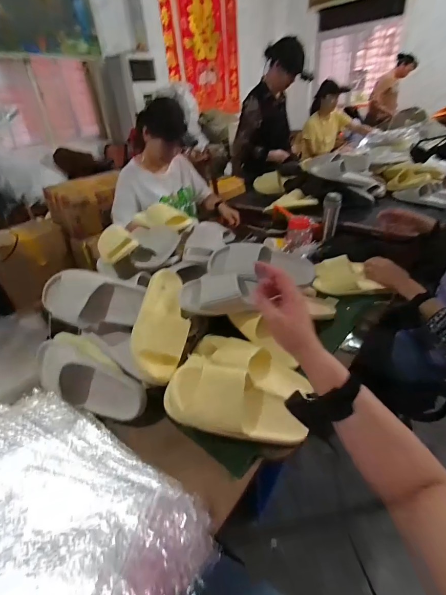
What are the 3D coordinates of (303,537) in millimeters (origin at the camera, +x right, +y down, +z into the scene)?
(295, 883, 1110)

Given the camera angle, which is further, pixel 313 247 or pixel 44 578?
pixel 313 247

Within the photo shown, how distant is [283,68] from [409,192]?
1077 millimetres

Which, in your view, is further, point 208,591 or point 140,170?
point 140,170

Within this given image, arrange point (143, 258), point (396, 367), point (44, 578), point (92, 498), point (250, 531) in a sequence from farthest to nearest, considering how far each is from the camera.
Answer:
point (250, 531), point (396, 367), point (143, 258), point (92, 498), point (44, 578)

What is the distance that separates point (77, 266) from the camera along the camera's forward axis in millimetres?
2492

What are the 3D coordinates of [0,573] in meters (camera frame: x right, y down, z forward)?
(-0.292, 0.361, 0.392)

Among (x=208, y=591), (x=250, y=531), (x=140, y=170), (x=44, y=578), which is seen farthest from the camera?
(x=140, y=170)

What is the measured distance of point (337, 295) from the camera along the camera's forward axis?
1.06 m

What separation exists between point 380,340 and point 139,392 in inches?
30.27

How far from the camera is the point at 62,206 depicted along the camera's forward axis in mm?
2312

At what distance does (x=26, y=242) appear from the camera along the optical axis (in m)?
2.22

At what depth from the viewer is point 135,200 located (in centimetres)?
148.7

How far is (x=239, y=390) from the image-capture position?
53.9 cm

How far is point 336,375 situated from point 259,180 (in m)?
1.61

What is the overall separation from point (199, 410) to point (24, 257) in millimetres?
2289

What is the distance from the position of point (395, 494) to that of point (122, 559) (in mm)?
363

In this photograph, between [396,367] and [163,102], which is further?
[163,102]

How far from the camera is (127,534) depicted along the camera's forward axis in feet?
1.37

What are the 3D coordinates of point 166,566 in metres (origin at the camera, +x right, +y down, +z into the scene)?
(-0.077, 0.366, 0.409)

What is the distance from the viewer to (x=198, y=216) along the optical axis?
176.4cm

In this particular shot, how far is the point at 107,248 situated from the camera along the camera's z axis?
855 mm

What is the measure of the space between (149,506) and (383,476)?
329mm
